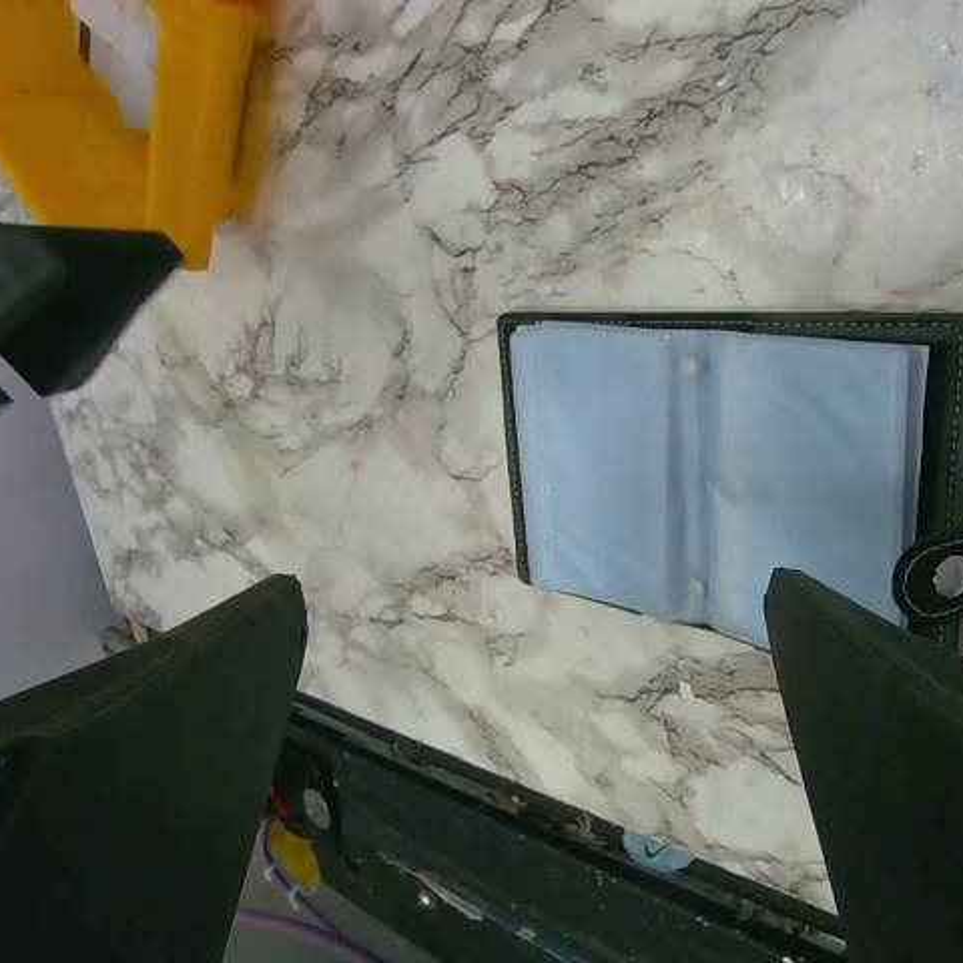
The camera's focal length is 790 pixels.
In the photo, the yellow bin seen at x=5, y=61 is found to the left of the gripper.
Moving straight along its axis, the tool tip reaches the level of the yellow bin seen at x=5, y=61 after 33.8 centimetres.
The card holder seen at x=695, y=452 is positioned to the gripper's right.
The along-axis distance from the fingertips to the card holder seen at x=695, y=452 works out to 8.2 centimetres.
